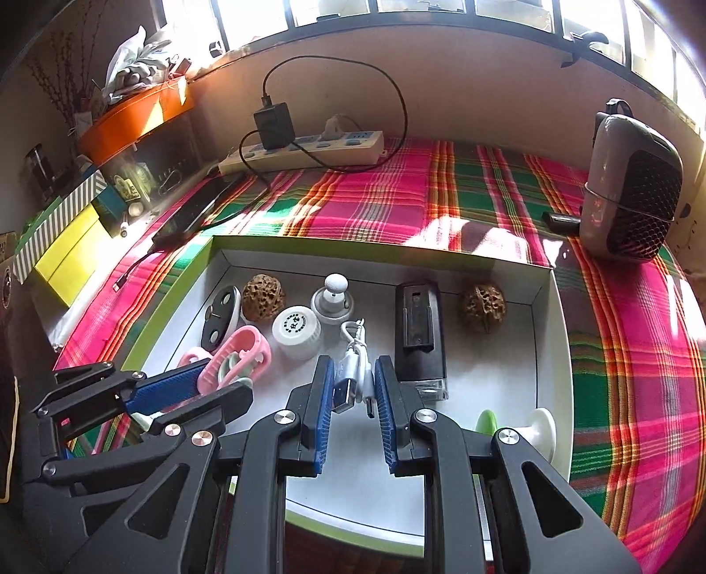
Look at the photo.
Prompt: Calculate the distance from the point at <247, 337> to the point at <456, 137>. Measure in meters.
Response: Around 0.407 meters

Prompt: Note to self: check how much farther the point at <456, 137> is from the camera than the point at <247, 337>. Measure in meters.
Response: Around 0.213 meters

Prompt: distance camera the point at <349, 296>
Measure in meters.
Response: Around 0.165 meters

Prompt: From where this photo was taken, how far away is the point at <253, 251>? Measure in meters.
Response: Around 0.193 meters

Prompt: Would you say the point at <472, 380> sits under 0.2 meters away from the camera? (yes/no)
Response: Yes

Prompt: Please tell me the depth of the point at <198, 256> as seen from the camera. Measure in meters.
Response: Around 0.181 meters

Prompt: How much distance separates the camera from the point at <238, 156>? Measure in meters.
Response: Around 0.368 meters

